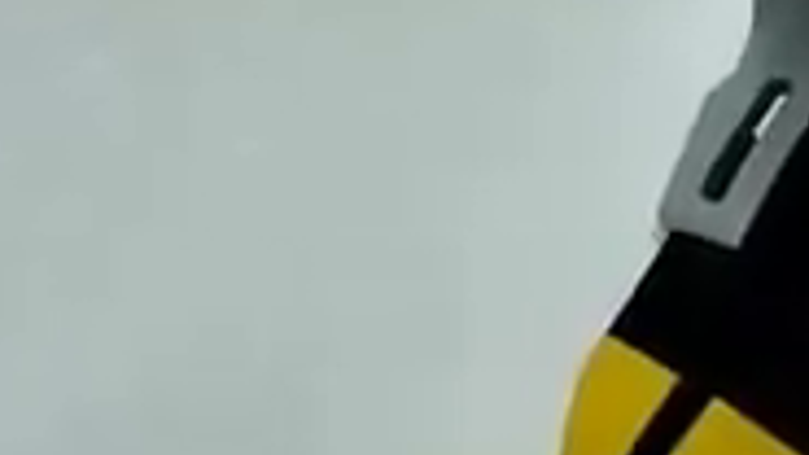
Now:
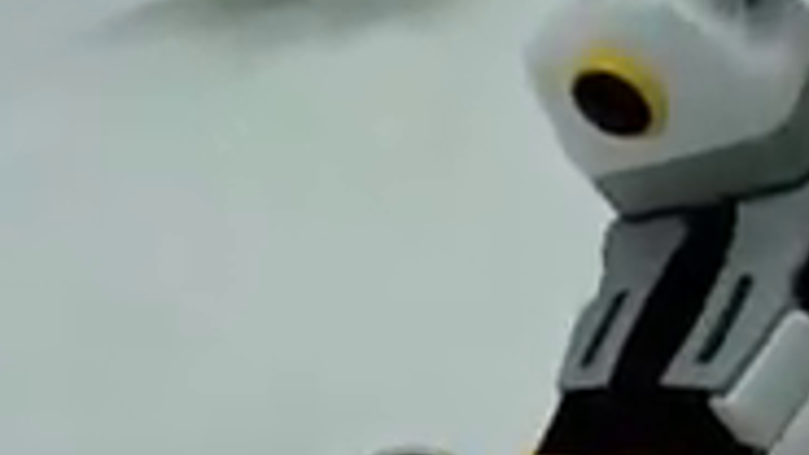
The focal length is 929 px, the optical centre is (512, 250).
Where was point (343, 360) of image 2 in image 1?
[304, 348]
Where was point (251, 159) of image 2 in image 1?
[154, 14]
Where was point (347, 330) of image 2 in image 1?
[307, 285]
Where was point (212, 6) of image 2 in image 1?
out of view
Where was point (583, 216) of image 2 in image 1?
[650, 60]
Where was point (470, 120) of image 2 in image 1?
out of view
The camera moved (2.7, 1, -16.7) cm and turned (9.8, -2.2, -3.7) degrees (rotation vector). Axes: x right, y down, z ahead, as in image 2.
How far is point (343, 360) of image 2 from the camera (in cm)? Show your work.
Match in image 1: (304, 348)
Lens distortion: small
Without the rotation = (304, 348) rotated by (-9.8, 2.2, 3.7) degrees = (324, 499)
Parallax in y = 499 − 360 = 139 px
Pixels from centre = 499 − 250 = 249 px
Depth = (focal length × move down − pixels from centre × move ahead) ÷ parallax = (929 × 1 − 249 × (-16.7)) ÷ 139 = (929 − (-4158.3)) ÷ 139 = 5087.3 ÷ 139 = 36.6 cm
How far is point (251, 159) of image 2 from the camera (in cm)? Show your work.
Match in image 1: (154, 14)
Lens distortion: too large to triangulate
Depth ≈ 55.4 cm
